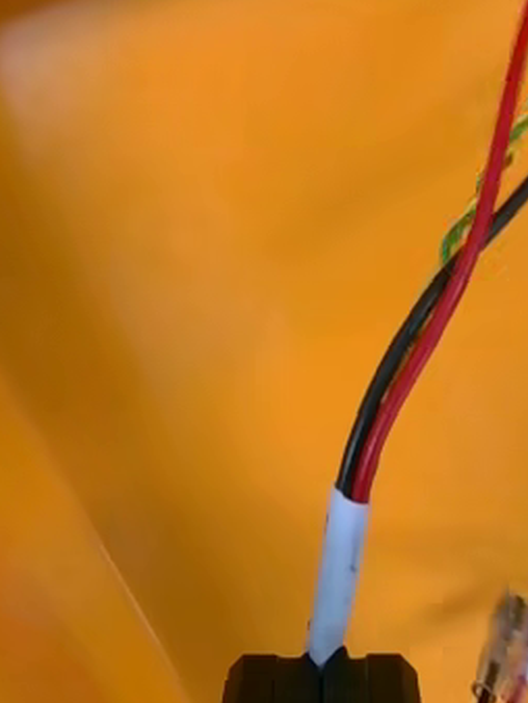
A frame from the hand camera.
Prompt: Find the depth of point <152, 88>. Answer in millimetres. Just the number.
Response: 141

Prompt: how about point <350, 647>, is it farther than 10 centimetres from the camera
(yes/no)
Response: Yes

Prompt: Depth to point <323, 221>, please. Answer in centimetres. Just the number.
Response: 14.7

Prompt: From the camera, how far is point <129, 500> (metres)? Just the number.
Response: 0.185

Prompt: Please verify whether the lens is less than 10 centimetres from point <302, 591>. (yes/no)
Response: No

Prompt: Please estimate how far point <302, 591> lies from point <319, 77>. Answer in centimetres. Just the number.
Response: 11.4

